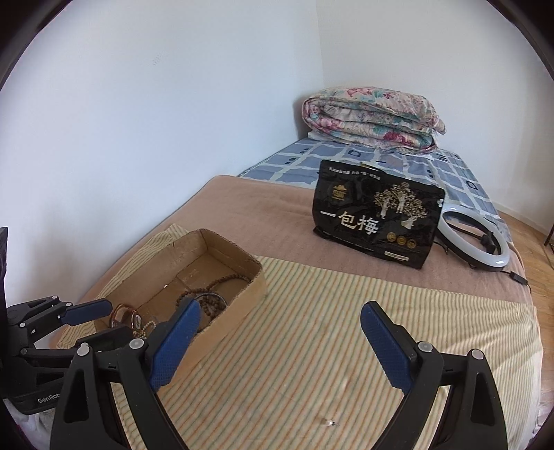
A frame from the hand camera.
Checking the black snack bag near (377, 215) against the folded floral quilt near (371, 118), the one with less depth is the black snack bag.
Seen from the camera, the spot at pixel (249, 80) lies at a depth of 63.7 centimetres.
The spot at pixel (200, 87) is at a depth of 48.4 centimetres.
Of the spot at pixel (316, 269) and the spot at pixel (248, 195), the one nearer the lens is the spot at pixel (316, 269).
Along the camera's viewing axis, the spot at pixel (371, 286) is 31.5 centimetres out.
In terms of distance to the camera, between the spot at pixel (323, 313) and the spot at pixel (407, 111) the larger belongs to the spot at pixel (407, 111).
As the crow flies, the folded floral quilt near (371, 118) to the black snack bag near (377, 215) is 80.4 centimetres.
